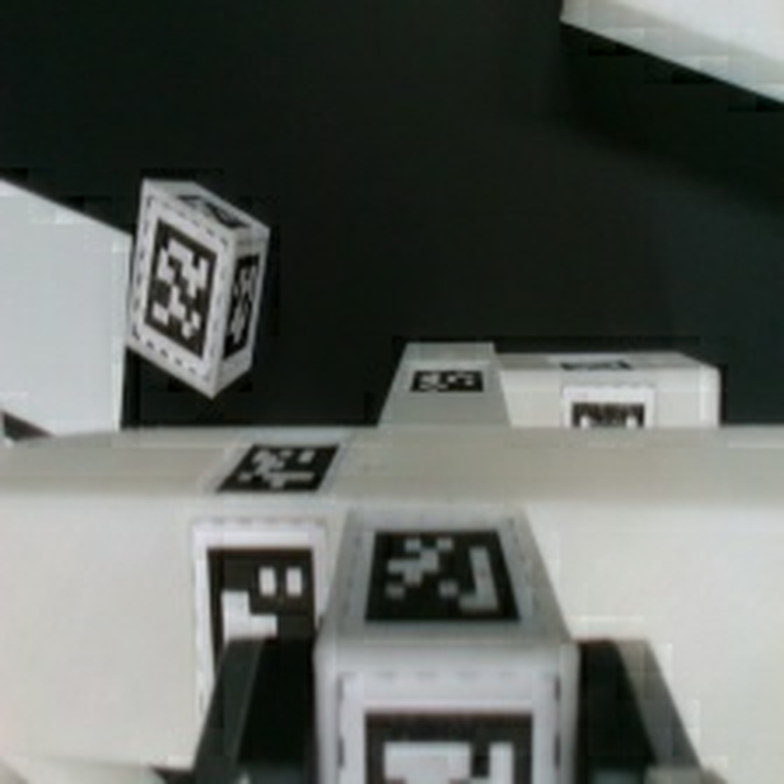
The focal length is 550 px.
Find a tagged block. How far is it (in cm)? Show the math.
Pixel: (201, 264)
Edge pixels: (135, 281), (261, 295)
Size in pixels = sqrt((261 - 135)^2 + (295 - 281)^2) = 127 px
Physical size: about 4.1 cm
Depth = focal length * physical size / size in pixels = 550 * 4.1 / 127 = 17.8 cm
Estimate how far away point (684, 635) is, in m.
0.088
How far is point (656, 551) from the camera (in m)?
0.087
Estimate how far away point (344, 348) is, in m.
0.200
